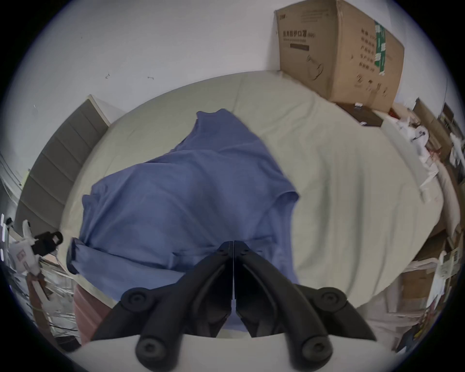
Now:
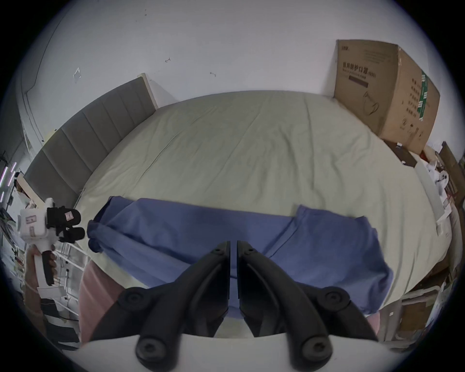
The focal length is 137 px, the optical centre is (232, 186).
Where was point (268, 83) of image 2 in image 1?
[207, 71]
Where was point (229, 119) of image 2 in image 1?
[157, 124]
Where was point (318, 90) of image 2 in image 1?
[262, 66]
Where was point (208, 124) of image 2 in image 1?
[140, 134]
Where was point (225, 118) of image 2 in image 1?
[155, 123]
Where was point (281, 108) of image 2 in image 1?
[211, 95]
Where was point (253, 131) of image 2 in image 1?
[173, 132]
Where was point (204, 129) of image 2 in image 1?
[136, 141]
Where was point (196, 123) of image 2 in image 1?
[132, 135]
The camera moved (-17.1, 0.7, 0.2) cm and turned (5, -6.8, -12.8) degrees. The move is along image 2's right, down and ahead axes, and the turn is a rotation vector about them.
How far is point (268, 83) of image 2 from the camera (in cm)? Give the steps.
In image 1: (207, 71)
Lens distortion: too large to triangulate
Estimated depth ~ 79.0 cm
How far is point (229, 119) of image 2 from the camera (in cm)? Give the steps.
In image 1: (157, 124)
Lens distortion: too large to triangulate
Estimated depth ~ 51.7 cm
